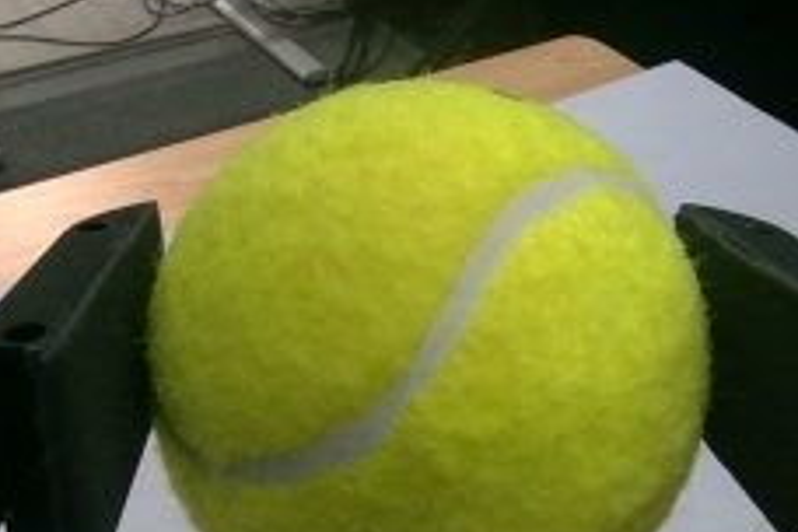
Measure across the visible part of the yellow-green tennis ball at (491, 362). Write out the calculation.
Physical span ≈ 6.5 cm
Opposite edges: (155, 362), (705, 362)
Span in the image = 705 - 155 = 550 px
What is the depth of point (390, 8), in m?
2.063
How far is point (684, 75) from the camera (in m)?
0.642
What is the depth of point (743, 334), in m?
0.094
